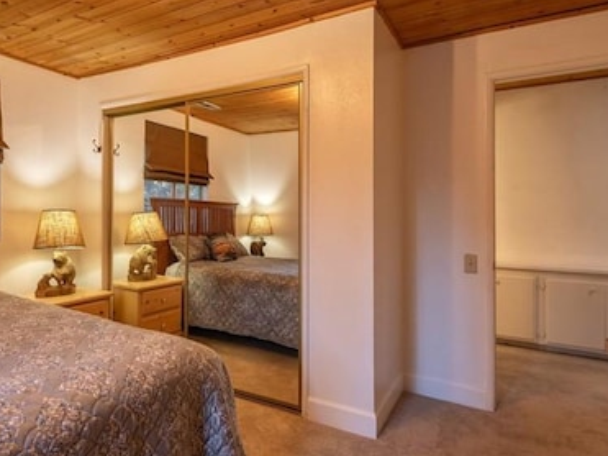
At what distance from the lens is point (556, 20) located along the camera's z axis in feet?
8.77

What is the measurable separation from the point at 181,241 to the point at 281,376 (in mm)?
1214

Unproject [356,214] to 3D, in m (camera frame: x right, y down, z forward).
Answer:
(0.27, -0.08, 2.42)

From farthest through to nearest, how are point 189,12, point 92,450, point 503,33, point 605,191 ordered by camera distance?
1. point 605,191
2. point 503,33
3. point 189,12
4. point 92,450

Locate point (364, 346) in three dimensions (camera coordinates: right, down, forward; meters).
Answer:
(0.32, 0.67, 2.42)

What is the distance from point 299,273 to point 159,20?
1.81 m

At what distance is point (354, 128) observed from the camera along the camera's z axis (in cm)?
240

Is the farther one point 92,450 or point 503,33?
point 503,33

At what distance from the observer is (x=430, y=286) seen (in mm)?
3028

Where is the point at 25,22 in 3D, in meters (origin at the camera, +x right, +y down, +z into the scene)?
(-1.78, -1.31, 2.35)

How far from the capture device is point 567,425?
2714mm

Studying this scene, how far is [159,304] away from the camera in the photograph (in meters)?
3.09

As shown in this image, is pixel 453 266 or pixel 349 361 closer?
pixel 349 361

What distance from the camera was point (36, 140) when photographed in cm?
303

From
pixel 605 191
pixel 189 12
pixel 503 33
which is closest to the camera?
pixel 189 12

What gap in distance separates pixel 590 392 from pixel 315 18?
10.3 feet

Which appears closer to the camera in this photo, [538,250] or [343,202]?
[343,202]

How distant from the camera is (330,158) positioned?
247 centimetres

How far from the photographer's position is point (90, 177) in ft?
11.0

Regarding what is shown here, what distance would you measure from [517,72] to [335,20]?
120cm

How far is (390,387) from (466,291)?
807mm

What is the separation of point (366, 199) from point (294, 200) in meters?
0.51

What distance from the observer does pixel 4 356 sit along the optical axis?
4.30ft
